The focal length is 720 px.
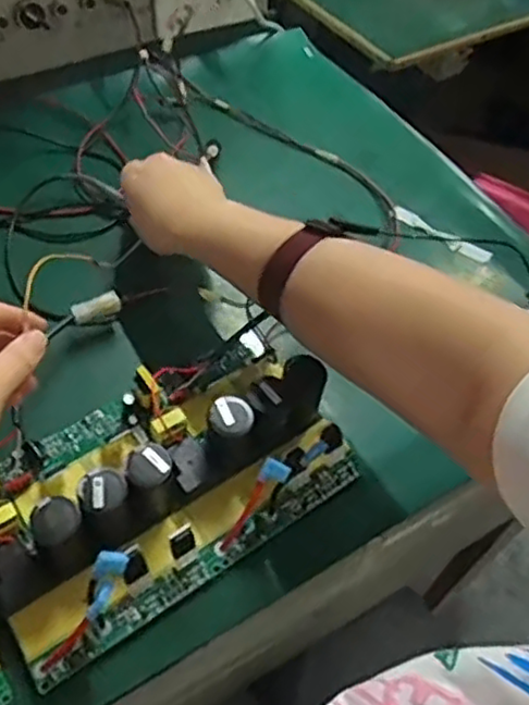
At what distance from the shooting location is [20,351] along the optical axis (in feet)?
1.282

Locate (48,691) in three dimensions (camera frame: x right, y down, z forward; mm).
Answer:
(-120, 185, 410)

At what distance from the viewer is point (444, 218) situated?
0.645m

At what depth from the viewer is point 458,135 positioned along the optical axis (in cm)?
139.4

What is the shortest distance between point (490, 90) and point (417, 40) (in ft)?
1.183

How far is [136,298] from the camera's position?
0.565 m

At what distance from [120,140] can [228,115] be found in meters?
0.113

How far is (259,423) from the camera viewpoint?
1.553ft

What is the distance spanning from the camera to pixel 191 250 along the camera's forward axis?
50.2 cm

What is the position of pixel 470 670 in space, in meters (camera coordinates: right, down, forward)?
(0.085, 0.131, 0.323)

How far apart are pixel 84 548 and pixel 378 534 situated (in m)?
0.194

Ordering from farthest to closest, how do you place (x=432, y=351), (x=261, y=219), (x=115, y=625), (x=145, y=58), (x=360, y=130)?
(x=360, y=130), (x=145, y=58), (x=261, y=219), (x=115, y=625), (x=432, y=351)

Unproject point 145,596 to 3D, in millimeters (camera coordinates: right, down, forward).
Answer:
(-72, 145, 444)

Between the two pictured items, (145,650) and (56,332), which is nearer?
(145,650)

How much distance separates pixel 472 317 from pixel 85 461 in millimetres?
267

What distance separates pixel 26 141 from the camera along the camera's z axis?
25.70 inches

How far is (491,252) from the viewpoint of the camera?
0.640m

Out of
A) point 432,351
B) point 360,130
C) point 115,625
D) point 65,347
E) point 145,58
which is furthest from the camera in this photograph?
point 360,130

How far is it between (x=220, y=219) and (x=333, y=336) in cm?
12.8

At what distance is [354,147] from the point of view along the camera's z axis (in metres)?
0.725

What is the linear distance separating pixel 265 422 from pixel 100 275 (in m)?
0.187

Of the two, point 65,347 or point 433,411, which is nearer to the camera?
point 433,411

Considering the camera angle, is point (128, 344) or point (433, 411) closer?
point (433, 411)
